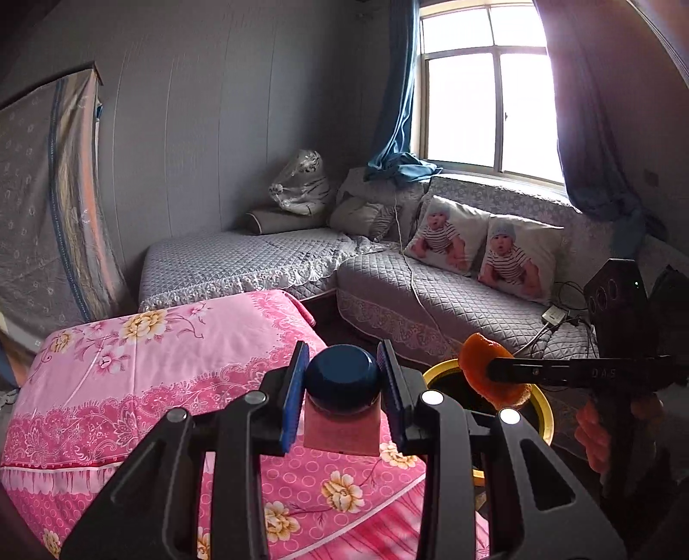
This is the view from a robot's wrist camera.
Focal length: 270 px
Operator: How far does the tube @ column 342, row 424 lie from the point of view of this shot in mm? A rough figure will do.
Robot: 109
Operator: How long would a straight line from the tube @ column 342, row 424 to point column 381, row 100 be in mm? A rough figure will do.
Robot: 2632
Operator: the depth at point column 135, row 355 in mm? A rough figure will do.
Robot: 380
